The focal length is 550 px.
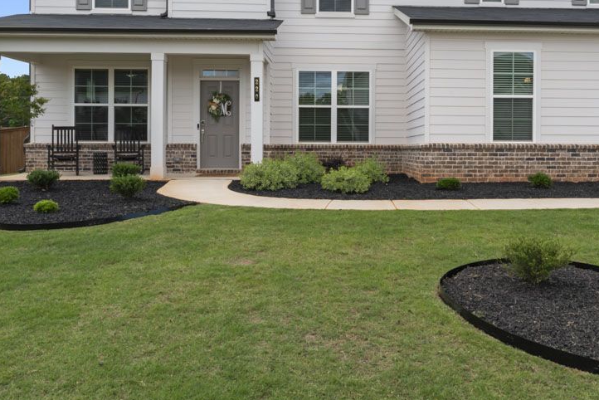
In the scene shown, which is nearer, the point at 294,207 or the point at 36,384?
the point at 36,384

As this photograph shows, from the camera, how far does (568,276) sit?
5327mm

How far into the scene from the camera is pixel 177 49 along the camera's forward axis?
12425 mm

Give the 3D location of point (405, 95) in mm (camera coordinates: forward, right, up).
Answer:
(13870, 2748, 2728)

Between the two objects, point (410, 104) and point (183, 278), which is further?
point (410, 104)

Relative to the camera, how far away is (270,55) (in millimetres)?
13849

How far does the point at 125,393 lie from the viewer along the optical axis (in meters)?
3.64

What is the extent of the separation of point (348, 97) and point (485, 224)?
284 inches

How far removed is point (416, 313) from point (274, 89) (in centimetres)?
1039

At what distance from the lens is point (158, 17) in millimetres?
13622

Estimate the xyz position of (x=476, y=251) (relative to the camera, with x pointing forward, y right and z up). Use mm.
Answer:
(6326, 2076, -594)

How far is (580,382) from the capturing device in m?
3.39

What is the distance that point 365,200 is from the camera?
389 inches

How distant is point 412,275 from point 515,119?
292 inches

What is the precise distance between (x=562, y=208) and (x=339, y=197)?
388 cm

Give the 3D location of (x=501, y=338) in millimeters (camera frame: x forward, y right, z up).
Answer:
(4038, 1496, -1015)

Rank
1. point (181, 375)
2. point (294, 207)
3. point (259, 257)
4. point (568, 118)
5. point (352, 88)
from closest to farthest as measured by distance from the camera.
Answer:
1. point (181, 375)
2. point (259, 257)
3. point (294, 207)
4. point (568, 118)
5. point (352, 88)

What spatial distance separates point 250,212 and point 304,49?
22.2 feet

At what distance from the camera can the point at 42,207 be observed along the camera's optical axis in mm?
8960

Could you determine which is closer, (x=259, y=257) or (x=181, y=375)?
(x=181, y=375)

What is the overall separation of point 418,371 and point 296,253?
291 cm

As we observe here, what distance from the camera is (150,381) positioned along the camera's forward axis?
149 inches

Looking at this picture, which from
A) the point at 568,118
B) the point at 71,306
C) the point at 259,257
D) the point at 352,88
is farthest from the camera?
the point at 352,88
